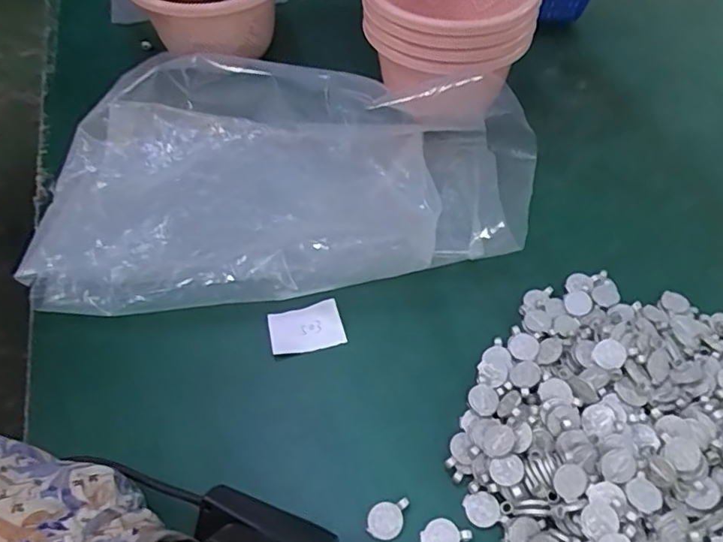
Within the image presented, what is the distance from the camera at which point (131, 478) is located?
0.317m

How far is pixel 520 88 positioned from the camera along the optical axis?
1.862ft

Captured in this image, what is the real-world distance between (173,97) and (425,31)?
22.0cm

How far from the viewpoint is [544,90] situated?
580 mm

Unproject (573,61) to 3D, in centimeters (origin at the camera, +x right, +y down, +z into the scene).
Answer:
(23.8, -23.5, 61.5)

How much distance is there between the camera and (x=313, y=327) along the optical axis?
407mm

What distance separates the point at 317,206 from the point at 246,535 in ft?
0.860

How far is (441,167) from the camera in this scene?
49.1 cm

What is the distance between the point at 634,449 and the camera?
0.320 m

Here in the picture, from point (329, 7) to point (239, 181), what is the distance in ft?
1.118

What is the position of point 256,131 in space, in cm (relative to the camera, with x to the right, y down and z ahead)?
(-9.5, -12.6, 51.7)

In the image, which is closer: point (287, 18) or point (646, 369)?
point (646, 369)

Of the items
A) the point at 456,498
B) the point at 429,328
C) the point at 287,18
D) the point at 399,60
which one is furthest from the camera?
the point at 287,18

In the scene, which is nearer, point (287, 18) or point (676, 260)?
point (676, 260)

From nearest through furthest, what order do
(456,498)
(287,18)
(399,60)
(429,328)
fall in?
(456,498), (429,328), (399,60), (287,18)

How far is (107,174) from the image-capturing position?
48.6 centimetres

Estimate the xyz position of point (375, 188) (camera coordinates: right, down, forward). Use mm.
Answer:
(12, -70, 471)

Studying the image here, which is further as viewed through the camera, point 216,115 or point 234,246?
point 216,115

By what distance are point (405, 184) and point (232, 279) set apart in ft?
0.544

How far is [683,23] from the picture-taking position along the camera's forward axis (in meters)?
0.646

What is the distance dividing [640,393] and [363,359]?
0.588ft

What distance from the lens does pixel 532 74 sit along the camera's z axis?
593 mm

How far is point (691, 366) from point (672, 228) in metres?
0.157
